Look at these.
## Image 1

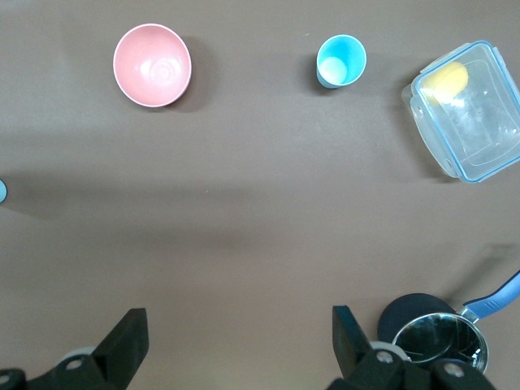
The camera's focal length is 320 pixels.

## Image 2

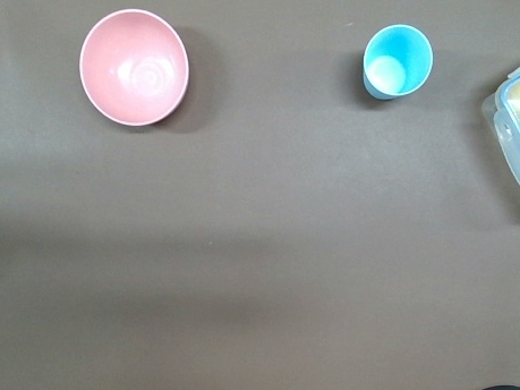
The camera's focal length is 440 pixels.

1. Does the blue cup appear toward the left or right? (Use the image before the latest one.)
Right
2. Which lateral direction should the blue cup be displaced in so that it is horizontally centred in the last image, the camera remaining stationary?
Left
